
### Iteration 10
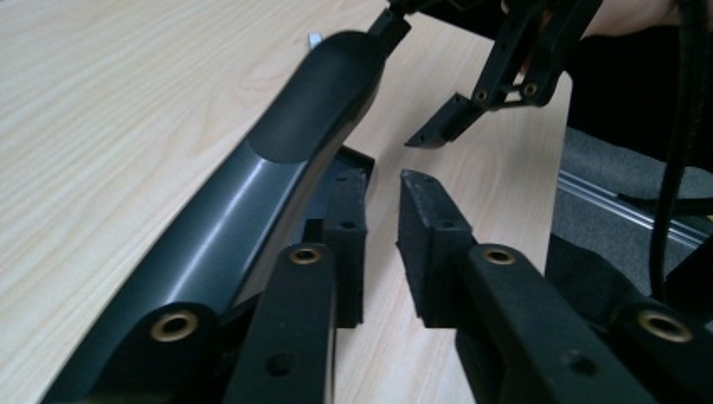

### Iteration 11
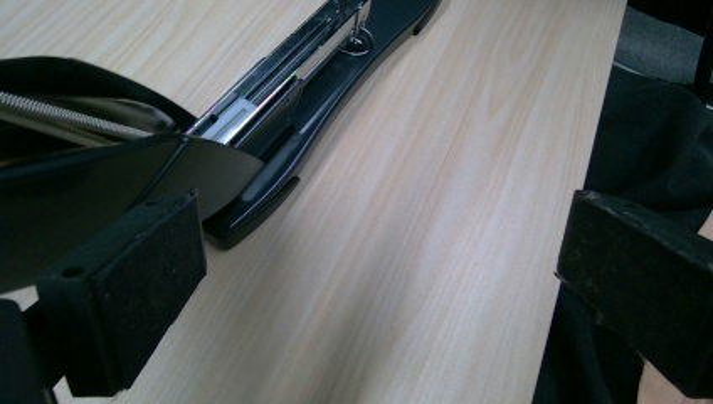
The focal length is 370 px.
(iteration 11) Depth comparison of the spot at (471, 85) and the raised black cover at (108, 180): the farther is the spot at (471, 85).
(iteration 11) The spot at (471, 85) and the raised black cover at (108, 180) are 20.7 cm apart.
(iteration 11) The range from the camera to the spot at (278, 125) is 17.2 cm.
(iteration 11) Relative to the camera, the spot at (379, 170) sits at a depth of 19.9 cm.
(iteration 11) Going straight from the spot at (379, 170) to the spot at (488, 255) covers 7.2 cm.
